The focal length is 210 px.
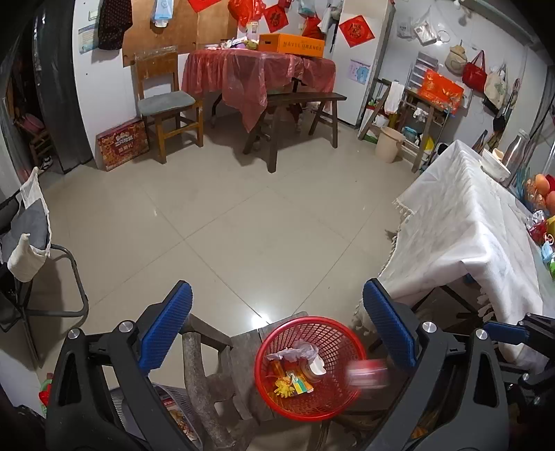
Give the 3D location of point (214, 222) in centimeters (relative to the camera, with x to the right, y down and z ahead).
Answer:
(-28.9, -0.5, 94.5)

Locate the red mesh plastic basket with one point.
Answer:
(278, 342)

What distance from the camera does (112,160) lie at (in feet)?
3.542

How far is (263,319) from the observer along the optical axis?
26.92 inches

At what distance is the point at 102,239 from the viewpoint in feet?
2.522

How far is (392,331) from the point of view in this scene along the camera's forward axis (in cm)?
7.1

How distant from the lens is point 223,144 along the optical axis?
1419mm

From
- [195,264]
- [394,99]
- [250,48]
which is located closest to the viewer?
[195,264]

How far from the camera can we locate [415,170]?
1.605 m

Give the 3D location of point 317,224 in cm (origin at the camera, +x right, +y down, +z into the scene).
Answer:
(18.8, 0.4, 101.6)

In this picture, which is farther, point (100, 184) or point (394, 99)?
point (394, 99)

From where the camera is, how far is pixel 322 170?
1.337 m

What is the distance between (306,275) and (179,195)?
0.749 m

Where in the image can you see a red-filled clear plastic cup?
[367,372]

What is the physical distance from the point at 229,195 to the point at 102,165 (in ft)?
3.454

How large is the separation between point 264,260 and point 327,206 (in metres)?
0.471

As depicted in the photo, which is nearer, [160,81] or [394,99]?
[160,81]

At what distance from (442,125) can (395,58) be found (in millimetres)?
846

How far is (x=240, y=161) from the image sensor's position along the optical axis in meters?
1.290
